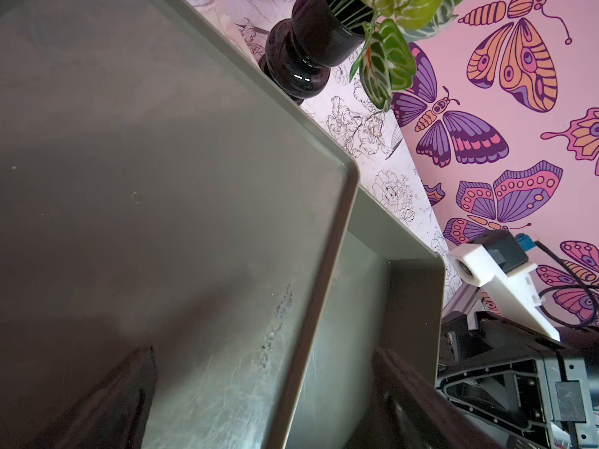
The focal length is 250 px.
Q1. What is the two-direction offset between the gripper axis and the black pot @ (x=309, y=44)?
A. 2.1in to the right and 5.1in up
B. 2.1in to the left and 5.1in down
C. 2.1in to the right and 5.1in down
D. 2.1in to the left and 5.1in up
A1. A

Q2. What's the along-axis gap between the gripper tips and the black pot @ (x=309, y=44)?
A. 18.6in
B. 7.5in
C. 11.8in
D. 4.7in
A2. C

